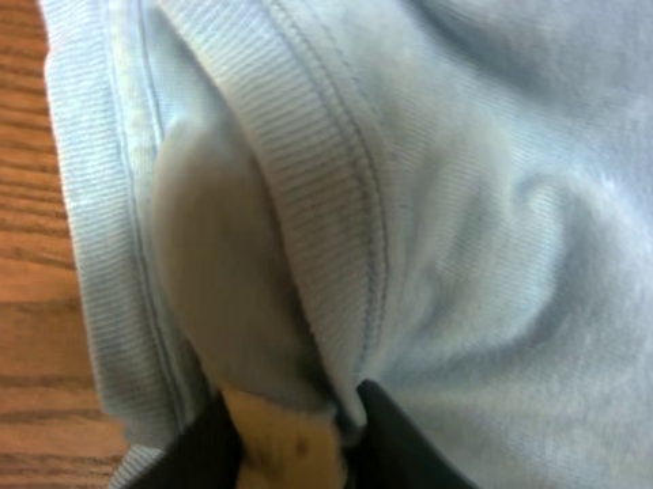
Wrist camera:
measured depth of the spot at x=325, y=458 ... 2.8in
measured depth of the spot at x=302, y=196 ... 3.6in
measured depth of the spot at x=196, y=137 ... 3.7in
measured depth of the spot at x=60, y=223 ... 4.2in
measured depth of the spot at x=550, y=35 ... 4.3in
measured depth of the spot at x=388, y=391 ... 4.1in
